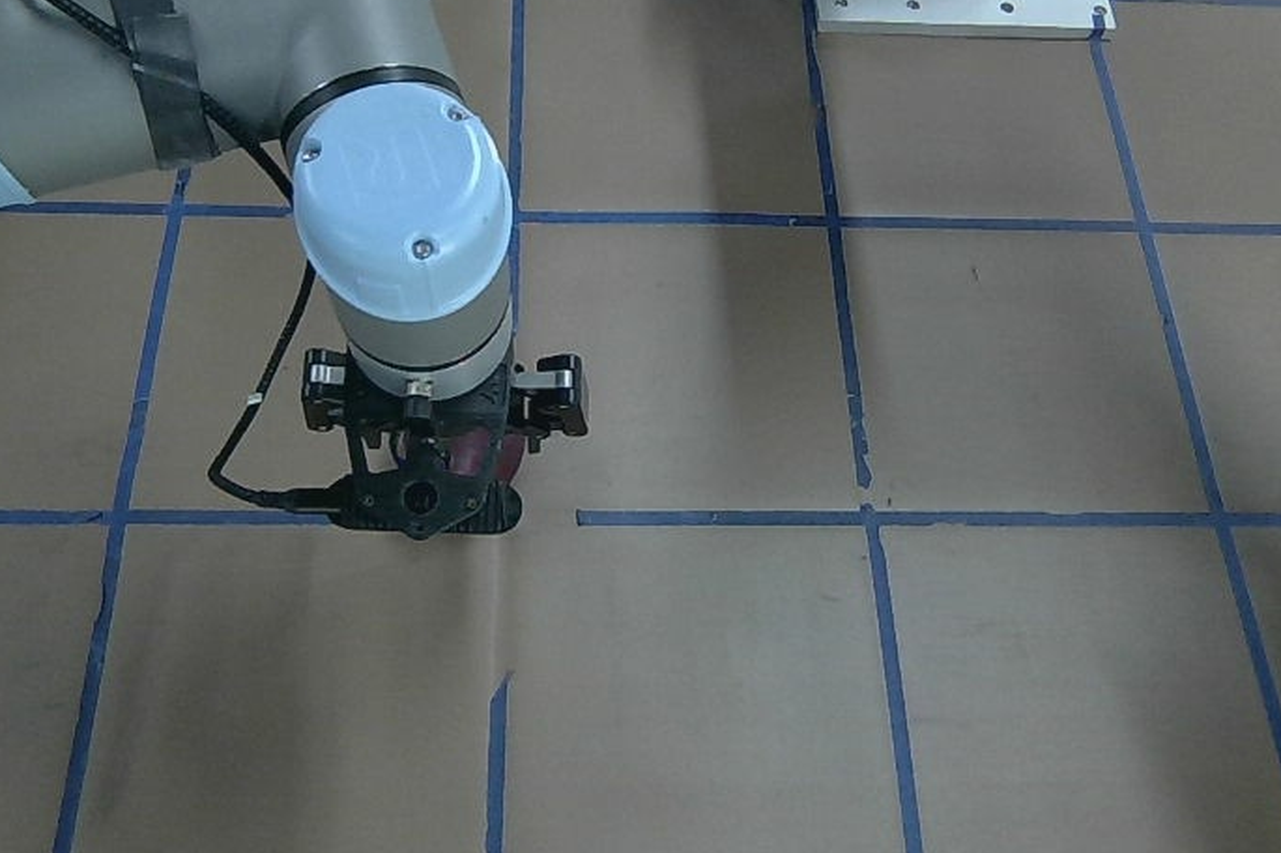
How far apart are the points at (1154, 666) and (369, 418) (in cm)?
54.0
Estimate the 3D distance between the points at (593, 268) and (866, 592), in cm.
29.9
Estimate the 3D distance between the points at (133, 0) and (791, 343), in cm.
55.5
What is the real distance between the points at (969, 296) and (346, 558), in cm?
47.8
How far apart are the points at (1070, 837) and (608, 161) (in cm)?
55.6
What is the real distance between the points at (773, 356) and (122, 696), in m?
0.475
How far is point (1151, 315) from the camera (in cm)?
95.1
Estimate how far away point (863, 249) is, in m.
0.975
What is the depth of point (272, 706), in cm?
78.7
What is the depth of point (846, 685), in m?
0.806
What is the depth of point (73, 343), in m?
0.902
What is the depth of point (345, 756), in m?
0.772
